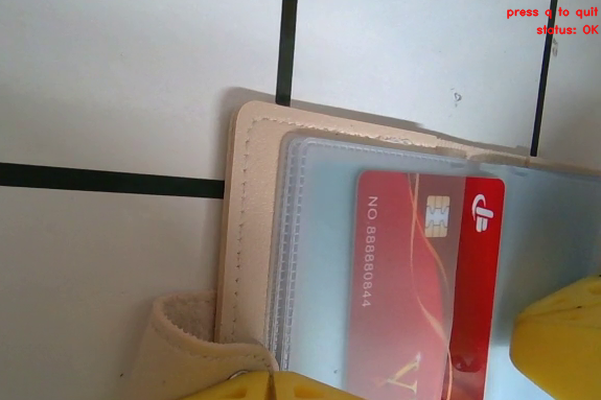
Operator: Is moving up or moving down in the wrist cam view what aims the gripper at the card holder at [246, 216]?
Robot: up
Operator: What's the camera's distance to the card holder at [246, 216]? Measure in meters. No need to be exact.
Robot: 0.09 m
